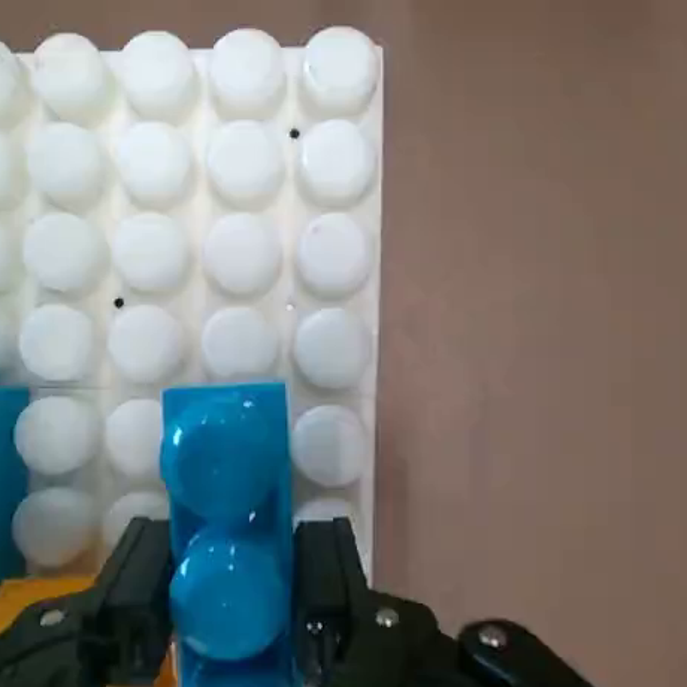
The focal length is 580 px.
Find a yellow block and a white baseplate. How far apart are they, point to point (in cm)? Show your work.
Yellow block: pixel (23, 590), depth ~ 18.5 cm
White baseplate: pixel (85, 224), depth ~ 19.8 cm
Gap across the image ~ 12.2 cm
Depth gap = 19.8 - 18.5 = 1.3 cm
Total distance = sqrt(gap across the image**2 + depth gap**2) = sqrt(12.2**2 + 1.3**2) = 12.3 cm
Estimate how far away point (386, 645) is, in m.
0.09
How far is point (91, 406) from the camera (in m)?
0.20
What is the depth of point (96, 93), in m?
0.20
